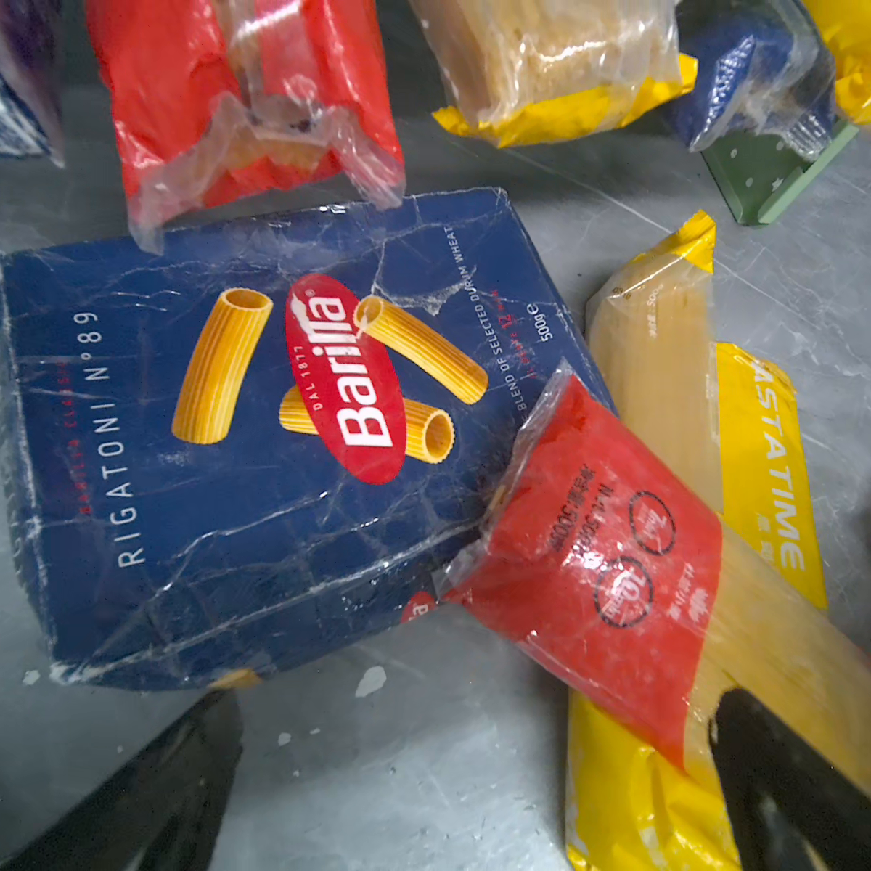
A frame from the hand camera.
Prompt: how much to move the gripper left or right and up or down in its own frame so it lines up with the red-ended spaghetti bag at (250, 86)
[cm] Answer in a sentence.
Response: The alignment correction needed for the red-ended spaghetti bag at (250, 86) in the gripper's own frame is 4.8 cm left and 10.5 cm up.

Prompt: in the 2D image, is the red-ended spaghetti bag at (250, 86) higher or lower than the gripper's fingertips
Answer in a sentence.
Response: In the 2D image, the red-ended spaghetti bag at (250, 86) appears higher than the gripper's fingertips.

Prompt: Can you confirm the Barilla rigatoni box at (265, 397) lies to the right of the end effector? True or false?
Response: False

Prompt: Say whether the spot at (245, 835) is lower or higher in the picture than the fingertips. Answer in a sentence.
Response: In the picture, the spot at (245, 835) appears lower than the fingertips.

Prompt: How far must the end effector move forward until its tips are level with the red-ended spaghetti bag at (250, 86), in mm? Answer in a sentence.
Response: The along-axis distance from the fingertips to the red-ended spaghetti bag at (250, 86) works out to 65 mm.

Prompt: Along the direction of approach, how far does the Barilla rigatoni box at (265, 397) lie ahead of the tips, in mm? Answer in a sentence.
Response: Measured along the approach axis, the fingertips are short of the Barilla rigatoni box at (265, 397) by 100 mm.

